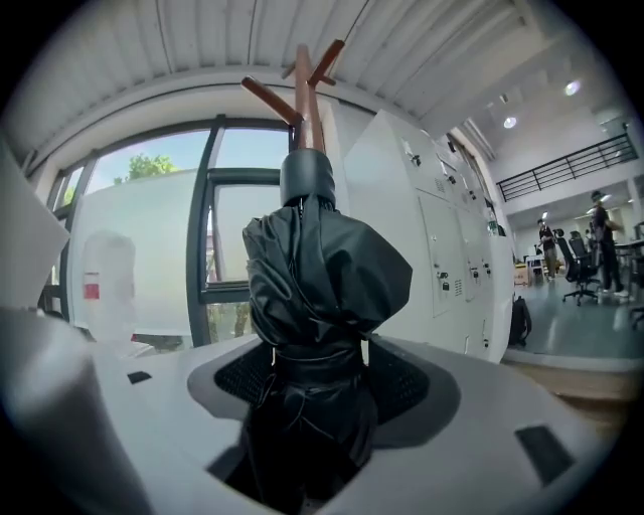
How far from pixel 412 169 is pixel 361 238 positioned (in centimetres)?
59.1

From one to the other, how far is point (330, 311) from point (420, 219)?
50.4cm

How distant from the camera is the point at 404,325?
0.491 metres

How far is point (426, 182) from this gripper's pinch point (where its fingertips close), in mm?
657

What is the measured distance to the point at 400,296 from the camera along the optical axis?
85 mm

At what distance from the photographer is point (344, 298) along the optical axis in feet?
0.257

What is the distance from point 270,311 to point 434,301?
1.726 feet

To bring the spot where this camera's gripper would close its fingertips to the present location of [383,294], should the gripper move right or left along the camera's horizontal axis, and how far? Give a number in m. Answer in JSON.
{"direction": "right", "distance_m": 0.041}

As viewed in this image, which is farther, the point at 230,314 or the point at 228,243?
the point at 228,243

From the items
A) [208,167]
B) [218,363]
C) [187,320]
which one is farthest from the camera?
[208,167]

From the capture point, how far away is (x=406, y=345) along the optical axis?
0.077 meters

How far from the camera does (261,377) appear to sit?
0.080 meters

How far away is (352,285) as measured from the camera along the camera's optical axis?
0.256ft

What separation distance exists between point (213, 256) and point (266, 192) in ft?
1.944

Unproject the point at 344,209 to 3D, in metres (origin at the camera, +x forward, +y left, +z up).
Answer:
(0.892, -0.137, 0.300)

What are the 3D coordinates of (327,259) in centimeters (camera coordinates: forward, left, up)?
(7.8, -0.3, 0.0)

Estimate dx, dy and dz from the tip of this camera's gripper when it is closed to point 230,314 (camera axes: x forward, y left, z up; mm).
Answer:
(765, 588, -308)

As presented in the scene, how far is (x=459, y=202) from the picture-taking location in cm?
56.4

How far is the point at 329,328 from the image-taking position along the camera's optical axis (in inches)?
3.05

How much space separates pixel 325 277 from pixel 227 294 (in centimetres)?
95.8

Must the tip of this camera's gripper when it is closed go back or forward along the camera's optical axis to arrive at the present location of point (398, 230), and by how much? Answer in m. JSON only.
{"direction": "forward", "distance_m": 0.409}

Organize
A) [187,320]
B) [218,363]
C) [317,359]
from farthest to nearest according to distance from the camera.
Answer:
[187,320] > [317,359] > [218,363]

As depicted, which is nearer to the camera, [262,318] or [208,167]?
[262,318]

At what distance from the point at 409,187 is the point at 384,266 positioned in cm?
51.4

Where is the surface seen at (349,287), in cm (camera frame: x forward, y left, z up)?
(7.8, -1.4, -1.5)

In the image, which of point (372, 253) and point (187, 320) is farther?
point (187, 320)

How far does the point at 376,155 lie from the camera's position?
22.80 inches
